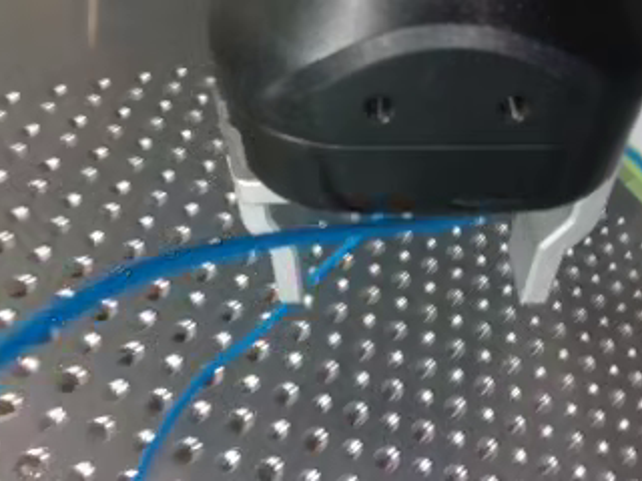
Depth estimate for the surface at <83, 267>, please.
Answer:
Roughly 9.2 in.
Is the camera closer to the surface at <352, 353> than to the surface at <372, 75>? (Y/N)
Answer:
N.
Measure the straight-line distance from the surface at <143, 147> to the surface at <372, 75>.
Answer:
Roughly 8.9 in.
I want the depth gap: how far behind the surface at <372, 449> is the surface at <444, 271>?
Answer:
Roughly 2.7 in.
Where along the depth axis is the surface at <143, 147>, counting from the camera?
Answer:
Roughly 11.1 in.
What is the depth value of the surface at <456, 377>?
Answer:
Roughly 10.2 in.
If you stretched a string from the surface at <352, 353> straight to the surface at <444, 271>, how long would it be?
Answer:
Roughly 2.8 in.
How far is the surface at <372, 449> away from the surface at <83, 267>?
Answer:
Roughly 5.0 in.
